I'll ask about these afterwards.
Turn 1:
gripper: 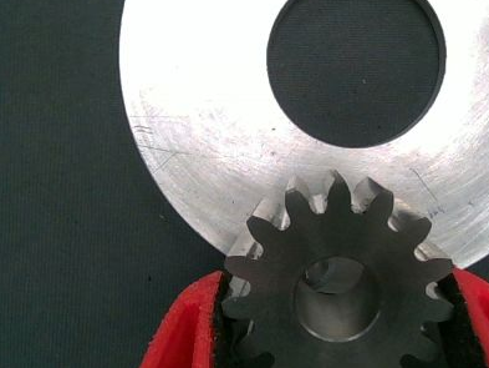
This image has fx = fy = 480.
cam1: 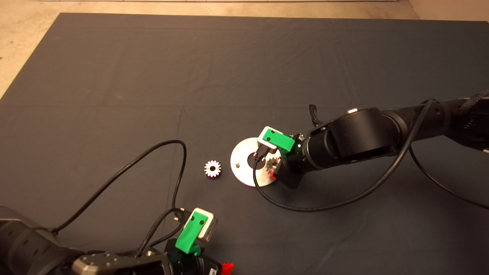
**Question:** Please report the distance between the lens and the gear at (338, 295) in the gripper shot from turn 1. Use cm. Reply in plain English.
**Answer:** About 9.6 centimetres from the camera.

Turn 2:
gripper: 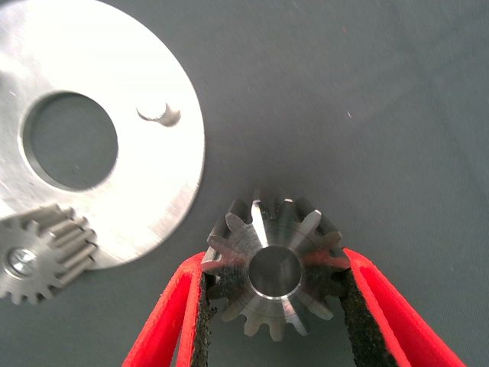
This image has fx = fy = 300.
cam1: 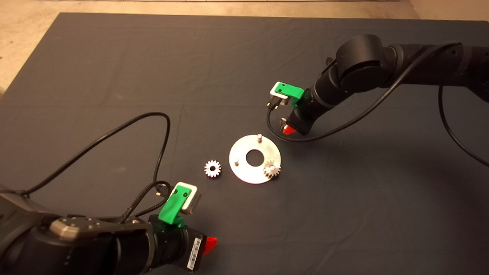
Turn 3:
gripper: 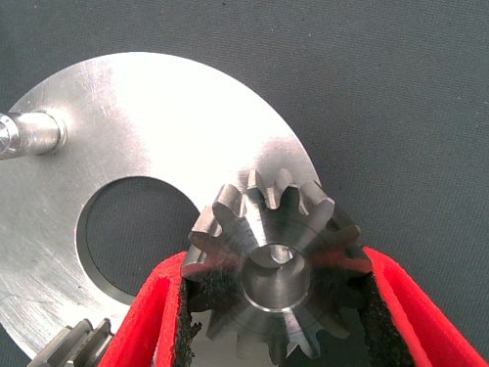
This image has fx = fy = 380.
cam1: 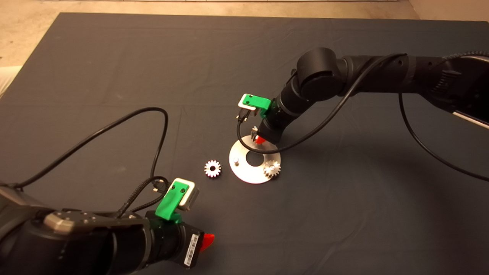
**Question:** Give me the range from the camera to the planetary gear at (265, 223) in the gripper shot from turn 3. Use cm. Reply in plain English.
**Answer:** 8.0 centimetres from the camera.

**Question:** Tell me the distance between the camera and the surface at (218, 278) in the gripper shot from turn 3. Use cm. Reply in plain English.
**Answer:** Estimated at 8.2 centimetres.

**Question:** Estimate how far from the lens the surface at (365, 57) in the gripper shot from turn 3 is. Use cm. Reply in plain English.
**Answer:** About 13.1 centimetres.

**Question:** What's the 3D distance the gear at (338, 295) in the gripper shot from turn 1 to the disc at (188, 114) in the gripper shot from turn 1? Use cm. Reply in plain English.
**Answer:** Straight line: 7.3 centimetres.

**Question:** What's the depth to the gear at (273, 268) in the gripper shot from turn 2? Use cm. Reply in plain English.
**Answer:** It's 8.2 centimetres away.

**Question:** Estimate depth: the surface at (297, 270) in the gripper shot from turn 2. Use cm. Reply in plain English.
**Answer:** Depth: 8.1 centimetres.

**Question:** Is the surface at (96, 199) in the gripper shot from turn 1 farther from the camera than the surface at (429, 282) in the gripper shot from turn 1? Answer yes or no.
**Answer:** yes

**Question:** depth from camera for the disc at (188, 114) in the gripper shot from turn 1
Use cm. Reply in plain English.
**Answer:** 14.4 centimetres or so.

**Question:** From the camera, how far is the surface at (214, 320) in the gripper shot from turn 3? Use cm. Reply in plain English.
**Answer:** It's 8.4 centimetres away.

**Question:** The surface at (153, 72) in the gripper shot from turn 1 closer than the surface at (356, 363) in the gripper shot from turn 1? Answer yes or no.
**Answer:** no

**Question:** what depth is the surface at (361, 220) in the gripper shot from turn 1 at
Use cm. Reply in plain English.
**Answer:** That's 8.2 centimetres.

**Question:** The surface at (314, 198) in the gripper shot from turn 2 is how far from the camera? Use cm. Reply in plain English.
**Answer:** Looks like 15.9 centimetres.

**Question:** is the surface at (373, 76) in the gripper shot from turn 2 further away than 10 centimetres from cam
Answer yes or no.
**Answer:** yes

